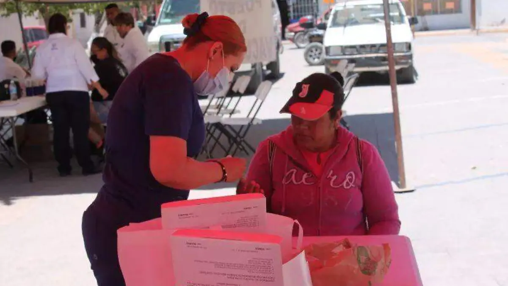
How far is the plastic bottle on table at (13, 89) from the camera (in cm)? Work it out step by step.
Opposite edges: (12, 79), (14, 100)
Actual size ≈ 23.3 cm
Apparent size = √((14 - 12)² + (100 - 79)²) = 21 px
Focal length ≈ 760 px
Distance = focal length × actual size / apparent size = 760 × 23.3 / 21 = 843.2 cm
